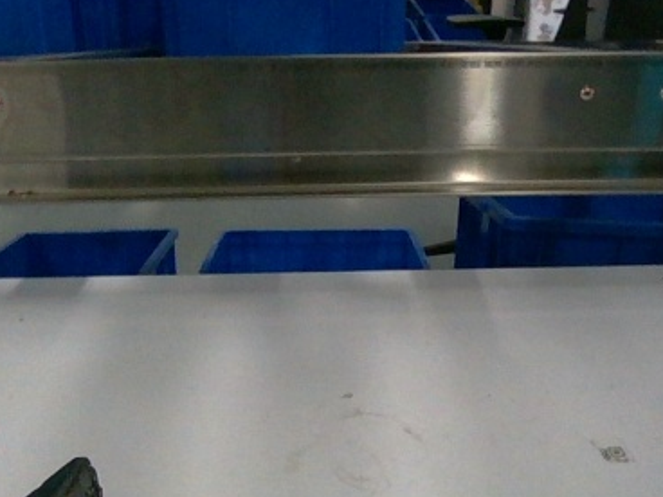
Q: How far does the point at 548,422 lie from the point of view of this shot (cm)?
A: Estimated at 42.6cm.
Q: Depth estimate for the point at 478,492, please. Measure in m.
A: I'd say 0.373m.
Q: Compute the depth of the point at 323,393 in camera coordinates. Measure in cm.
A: I'd estimate 45.6cm.
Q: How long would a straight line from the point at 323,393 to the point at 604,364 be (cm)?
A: Around 19.0cm.
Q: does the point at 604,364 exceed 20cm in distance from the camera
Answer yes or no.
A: Yes
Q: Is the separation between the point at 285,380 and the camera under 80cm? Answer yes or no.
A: Yes
